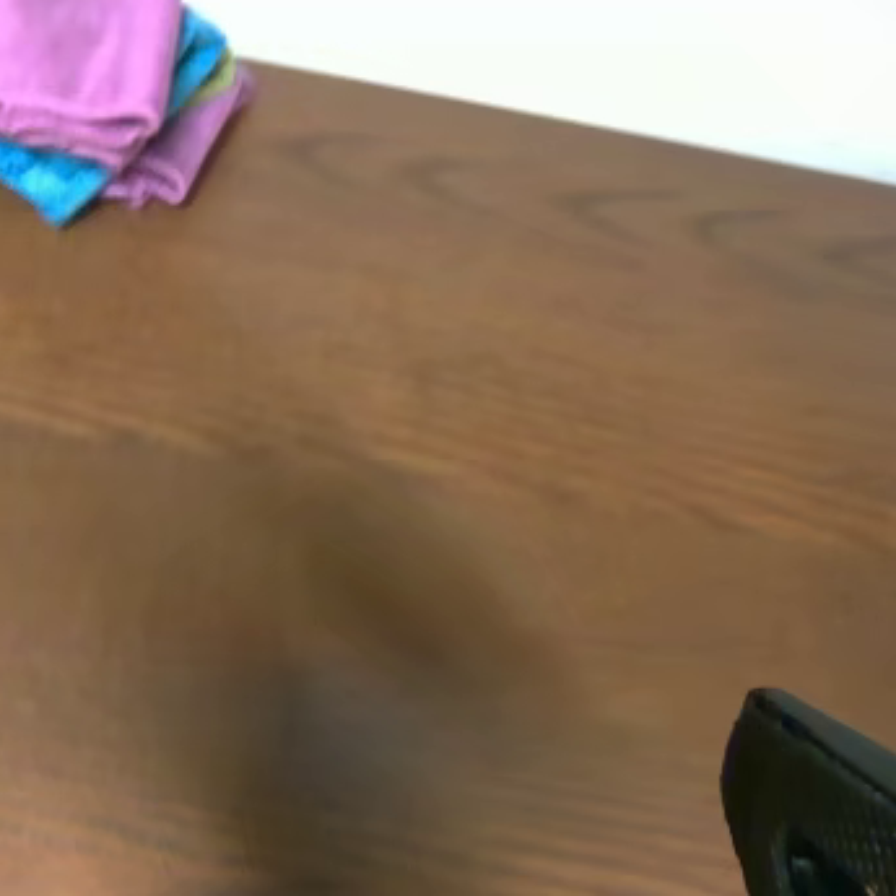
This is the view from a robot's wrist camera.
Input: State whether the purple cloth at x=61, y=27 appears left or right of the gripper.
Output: Left
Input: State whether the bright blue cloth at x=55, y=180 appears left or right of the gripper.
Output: Left
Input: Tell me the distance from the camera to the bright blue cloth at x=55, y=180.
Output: 45.9 cm
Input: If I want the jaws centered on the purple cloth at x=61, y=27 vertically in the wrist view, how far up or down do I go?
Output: Up: 6.9 cm
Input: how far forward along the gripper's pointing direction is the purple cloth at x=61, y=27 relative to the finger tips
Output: 40.4 cm
